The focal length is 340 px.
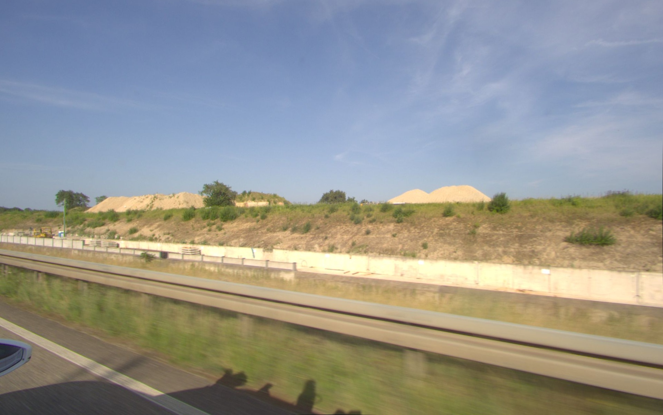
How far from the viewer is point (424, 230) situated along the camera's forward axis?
44254 mm

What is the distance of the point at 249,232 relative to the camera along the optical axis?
58.1 metres

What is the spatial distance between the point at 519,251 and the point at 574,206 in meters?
11.5

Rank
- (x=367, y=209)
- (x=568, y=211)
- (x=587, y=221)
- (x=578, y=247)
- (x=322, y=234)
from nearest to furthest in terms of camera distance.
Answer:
(x=578, y=247), (x=587, y=221), (x=568, y=211), (x=322, y=234), (x=367, y=209)

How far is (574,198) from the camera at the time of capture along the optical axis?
140ft

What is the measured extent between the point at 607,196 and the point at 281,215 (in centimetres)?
4679

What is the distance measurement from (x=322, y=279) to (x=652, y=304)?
21832mm

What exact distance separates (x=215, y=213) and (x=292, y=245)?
26.7 metres

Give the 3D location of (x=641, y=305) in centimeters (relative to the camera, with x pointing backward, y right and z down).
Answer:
(-2207, 2018, 573)

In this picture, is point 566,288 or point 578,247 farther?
point 578,247

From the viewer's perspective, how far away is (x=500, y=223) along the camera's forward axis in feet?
134

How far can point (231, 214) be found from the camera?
6557 cm

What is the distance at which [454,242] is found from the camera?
3967 centimetres

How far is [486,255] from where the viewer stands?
118 ft

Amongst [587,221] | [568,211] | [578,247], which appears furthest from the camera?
[568,211]

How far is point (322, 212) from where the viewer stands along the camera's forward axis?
58.1 m

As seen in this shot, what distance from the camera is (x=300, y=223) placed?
56.2 m

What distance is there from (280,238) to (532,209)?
34.8 meters

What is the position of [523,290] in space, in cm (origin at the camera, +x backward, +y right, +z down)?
(-2620, 1481, 568)

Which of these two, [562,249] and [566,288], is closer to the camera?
[566,288]

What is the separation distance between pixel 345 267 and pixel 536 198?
27268mm

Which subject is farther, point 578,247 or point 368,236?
point 368,236

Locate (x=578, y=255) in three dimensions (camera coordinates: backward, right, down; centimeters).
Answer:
(-3240, 2355, 384)
